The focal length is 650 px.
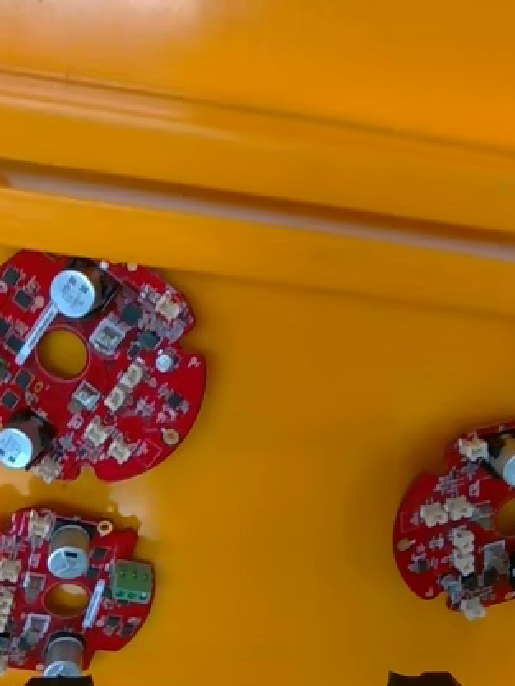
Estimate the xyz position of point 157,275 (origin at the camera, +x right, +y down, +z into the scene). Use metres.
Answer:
(-0.035, -0.023, 0.228)

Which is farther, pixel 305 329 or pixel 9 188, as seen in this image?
pixel 305 329

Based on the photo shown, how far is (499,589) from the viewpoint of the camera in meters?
0.279

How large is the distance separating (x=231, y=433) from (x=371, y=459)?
0.059 m

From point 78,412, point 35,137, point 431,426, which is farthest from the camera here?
point 431,426

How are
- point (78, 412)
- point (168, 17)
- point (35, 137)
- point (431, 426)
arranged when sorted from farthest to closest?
point (431, 426) > point (78, 412) > point (168, 17) > point (35, 137)

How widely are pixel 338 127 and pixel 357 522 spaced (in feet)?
0.525

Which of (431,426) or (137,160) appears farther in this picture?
(431,426)

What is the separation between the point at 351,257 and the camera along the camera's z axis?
17.2cm

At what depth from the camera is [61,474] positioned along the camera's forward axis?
0.248 metres

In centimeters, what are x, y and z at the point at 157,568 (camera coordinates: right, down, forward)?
(-4.4, 10.0, 27.9)

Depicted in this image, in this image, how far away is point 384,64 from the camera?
21.8 centimetres

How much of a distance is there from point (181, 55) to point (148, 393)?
0.376 feet

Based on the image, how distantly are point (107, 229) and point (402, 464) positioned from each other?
0.161 metres

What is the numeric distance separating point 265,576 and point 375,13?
0.223 metres

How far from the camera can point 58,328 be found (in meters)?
0.236

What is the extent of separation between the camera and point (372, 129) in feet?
0.730

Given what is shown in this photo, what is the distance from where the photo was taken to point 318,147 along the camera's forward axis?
163 millimetres

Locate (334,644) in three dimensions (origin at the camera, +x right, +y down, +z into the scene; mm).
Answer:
(37, 144, 299)

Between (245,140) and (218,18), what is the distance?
7.3 cm

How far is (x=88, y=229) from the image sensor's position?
0.167 metres

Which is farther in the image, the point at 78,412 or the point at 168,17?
the point at 78,412

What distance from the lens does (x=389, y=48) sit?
216 millimetres
